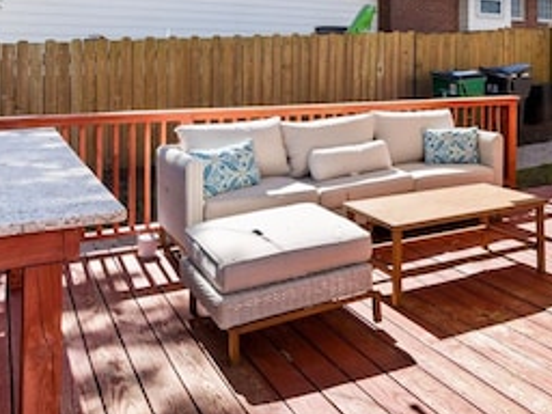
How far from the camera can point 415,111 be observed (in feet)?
18.3

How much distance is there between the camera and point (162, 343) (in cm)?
341

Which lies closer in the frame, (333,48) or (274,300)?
(274,300)

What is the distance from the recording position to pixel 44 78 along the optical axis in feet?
25.6

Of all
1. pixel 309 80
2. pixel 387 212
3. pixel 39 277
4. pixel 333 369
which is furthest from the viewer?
pixel 309 80

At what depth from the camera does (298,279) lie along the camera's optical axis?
320cm

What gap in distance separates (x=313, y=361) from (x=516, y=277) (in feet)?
5.06

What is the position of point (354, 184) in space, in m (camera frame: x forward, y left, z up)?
(4.65, -0.56, 0.16)

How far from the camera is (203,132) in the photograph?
183 inches

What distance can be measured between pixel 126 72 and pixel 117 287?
452 centimetres

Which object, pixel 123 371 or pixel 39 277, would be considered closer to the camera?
pixel 39 277

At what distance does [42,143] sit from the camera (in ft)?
10.2

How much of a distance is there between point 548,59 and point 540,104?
6.35 feet

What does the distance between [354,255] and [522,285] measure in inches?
47.0

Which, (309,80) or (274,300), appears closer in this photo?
(274,300)

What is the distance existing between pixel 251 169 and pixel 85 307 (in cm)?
131

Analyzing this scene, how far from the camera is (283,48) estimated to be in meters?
8.98

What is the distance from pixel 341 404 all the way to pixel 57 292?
126 centimetres

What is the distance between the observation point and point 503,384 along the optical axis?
9.02ft

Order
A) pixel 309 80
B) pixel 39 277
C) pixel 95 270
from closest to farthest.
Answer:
pixel 39 277, pixel 95 270, pixel 309 80

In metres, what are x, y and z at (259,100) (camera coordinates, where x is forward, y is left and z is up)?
(8.96, 0.19, 1.44)

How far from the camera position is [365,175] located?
4.87 metres

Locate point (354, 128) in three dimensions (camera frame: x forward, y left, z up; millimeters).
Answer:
(5081, -617, 609)
